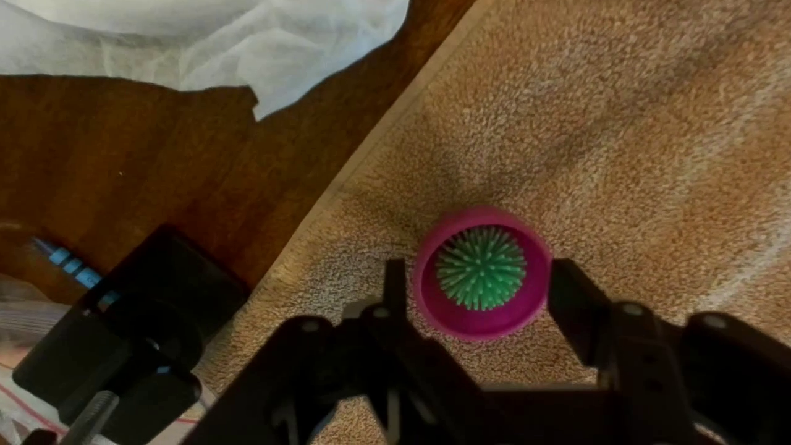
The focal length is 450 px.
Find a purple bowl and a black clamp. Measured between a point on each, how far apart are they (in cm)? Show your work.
Purple bowl: pixel (482, 324), depth ~ 19.6 cm
Black clamp: pixel (166, 327), depth ~ 18.3 cm
Gap across the image ~ 13.0 cm
Depth gap = 19.6 - 18.3 = 1.3 cm
Distance = sqrt(gap across the image**2 + depth gap**2) = sqrt(13.0**2 + 1.3**2) = 13.1 cm
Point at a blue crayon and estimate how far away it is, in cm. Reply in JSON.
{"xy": [75, 266], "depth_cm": 21.7}
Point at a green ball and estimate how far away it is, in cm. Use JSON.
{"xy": [481, 268], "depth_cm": 18.4}
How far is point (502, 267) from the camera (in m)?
0.183
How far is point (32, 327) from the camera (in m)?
0.186
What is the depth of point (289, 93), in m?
0.134
